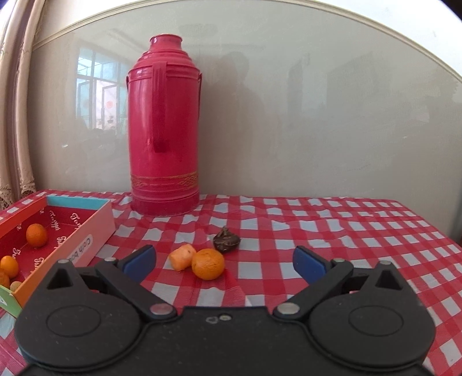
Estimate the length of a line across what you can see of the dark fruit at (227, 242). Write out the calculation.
Real span ≈ 3.3 cm
Edge pixels: (217, 233), (234, 249)
Span in the image = √((234 - 217)² + (249 - 233)²) = 23 px
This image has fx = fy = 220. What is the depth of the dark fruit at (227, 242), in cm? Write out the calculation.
Depth = focal length × real span / span in the image = 220 × 3.3 / 23 = 31.6 cm
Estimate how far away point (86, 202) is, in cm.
31.8
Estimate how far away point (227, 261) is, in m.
0.278
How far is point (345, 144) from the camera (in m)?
0.488
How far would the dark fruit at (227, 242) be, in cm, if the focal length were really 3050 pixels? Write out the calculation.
Depth = focal length × real span / span in the image = 3050 × 3.3 / 23 = 437.6 cm
